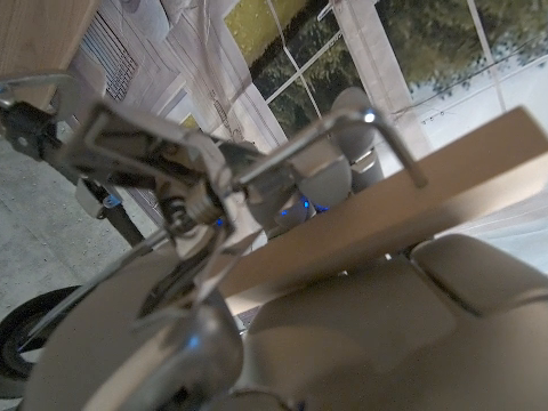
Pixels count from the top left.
Between the point at (x=7, y=16) and the point at (x=340, y=27), the lens is nearest to the point at (x=340, y=27).
The front-to-back separation from the point at (x=314, y=94) back to the point at (x=23, y=250) is thirty-two centimetres.
The distance of the point at (x=235, y=30) from the point at (x=314, y=94) is about fifteen centimetres.
